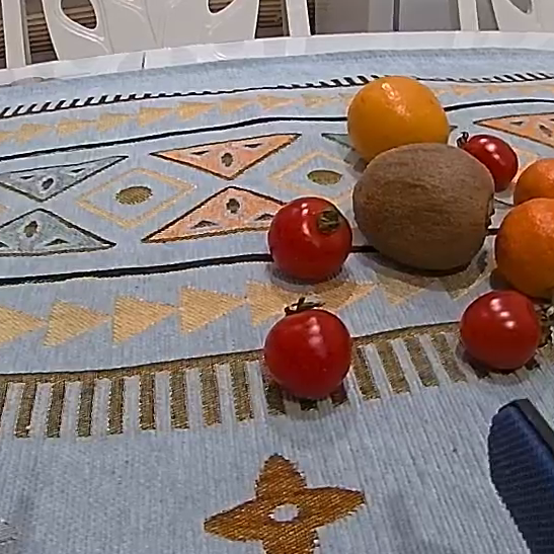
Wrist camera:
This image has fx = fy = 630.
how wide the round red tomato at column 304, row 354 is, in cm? About 3 centimetres, judging by the image.
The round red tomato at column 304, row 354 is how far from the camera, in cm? Depth: 19 centimetres.
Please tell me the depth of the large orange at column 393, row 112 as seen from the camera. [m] Depth: 0.31 metres.
